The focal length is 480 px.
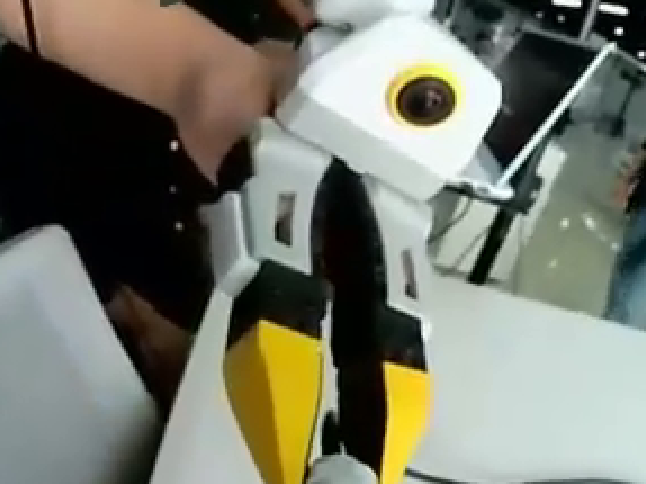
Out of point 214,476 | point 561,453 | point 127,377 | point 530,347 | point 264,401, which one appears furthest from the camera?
point 530,347

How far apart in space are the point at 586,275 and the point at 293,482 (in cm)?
308.2

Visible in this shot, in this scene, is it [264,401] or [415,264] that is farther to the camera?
[415,264]

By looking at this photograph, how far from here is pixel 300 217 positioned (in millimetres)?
153

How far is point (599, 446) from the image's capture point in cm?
44.1

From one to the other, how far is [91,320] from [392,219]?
27.1 cm

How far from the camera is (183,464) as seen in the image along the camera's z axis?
12.83 inches

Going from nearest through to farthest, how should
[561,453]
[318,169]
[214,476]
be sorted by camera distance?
[318,169] → [214,476] → [561,453]

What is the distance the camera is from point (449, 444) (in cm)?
40.6

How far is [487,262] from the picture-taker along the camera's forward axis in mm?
814

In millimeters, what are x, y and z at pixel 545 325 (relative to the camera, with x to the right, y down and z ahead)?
(324, 114, 631)

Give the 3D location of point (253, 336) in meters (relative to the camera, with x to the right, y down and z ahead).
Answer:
(-0.019, 0.026, 0.127)

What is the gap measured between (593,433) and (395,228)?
0.46m

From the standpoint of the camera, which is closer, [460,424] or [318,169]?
[318,169]

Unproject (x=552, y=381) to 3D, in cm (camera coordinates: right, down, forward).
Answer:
(28.6, 16.6, 52.3)

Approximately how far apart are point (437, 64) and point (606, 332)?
697 mm

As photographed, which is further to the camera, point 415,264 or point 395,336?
point 415,264

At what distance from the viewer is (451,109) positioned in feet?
0.52

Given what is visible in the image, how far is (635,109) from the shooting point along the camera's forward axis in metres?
4.39

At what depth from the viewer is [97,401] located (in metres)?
0.34

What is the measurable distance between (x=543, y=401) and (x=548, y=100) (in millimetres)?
385

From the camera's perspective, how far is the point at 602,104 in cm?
462.9

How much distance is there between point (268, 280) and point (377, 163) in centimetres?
6.4
